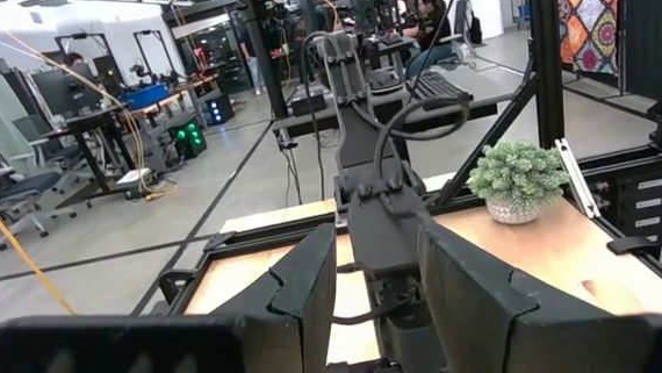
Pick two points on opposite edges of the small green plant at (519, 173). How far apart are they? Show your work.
Physical span ≈ 11.3 cm
Opposite edges: (511, 206), (528, 143)
Span in pixels = √((528 - 511)² + (206 - 143)²) = 65 px
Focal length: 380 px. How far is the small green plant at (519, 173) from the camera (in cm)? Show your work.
Distance = focal length × physical span / span in pixels = 380 × 11.3 / 65 = 66.1 cm
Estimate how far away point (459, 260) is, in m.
0.078
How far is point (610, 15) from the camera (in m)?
3.304
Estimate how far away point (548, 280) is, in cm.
53.2
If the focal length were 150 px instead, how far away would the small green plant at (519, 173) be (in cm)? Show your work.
Distance = focal length × physical span / span in pixels = 150 × 11.3 / 65 = 26.1 cm
